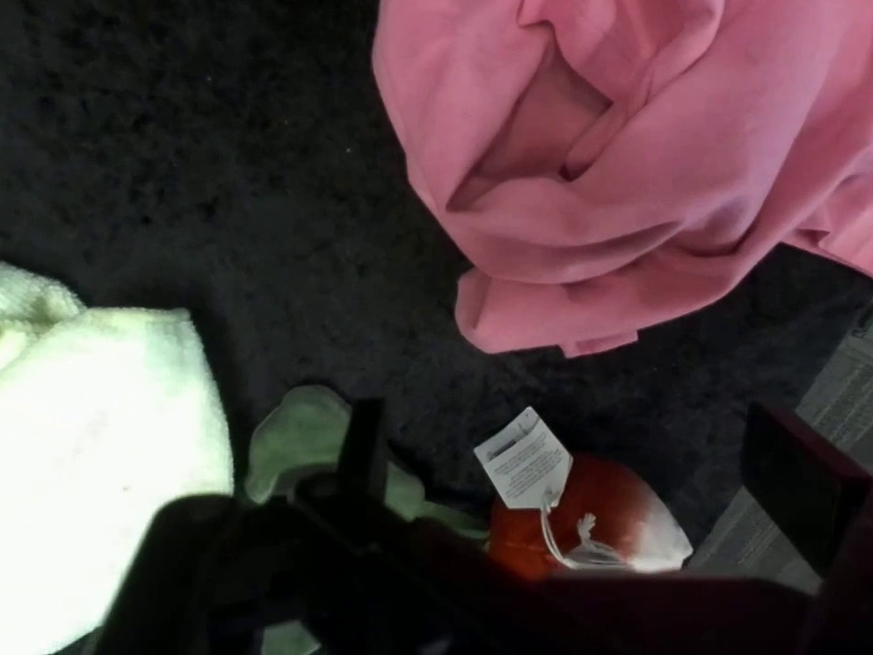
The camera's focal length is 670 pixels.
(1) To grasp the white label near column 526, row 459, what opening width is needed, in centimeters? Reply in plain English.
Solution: The real-world width of the white label near column 526, row 459 is close to 3.3cm.
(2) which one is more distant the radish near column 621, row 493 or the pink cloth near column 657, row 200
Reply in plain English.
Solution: Looking at the radish near column 621, row 493 and the pink cloth near column 657, row 200, the one further back is the radish.
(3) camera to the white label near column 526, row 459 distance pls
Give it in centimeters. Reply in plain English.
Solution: The estimated depth of the white label near column 526, row 459 from the camera is 27.8cm.
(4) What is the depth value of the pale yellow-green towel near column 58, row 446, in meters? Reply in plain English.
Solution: From the viewpoint of this photo, the pale yellow-green towel near column 58, row 446 is 0.235m away.
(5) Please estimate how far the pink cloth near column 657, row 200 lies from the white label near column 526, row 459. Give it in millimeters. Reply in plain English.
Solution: The straight-line distance between the pink cloth near column 657, row 200 and the white label near column 526, row 459 is 129mm.
